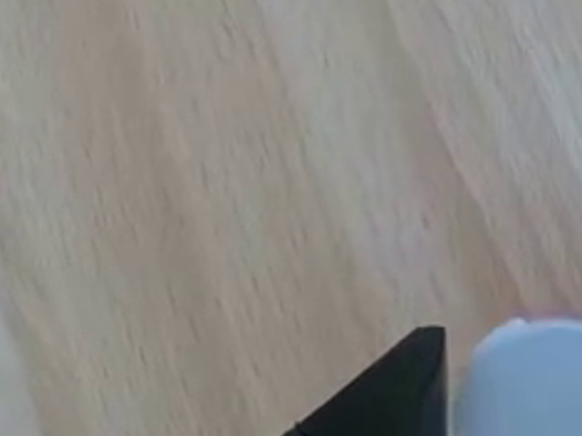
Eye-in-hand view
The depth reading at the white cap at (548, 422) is 8.6 cm.
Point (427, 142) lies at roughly 16.1 cm from the camera.
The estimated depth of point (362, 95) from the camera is 16.5 cm.
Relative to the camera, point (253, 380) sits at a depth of 16.8 cm.
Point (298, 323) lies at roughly 16.6 cm from the camera.
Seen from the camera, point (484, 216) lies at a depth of 15.7 cm.
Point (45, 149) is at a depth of 18.4 cm.
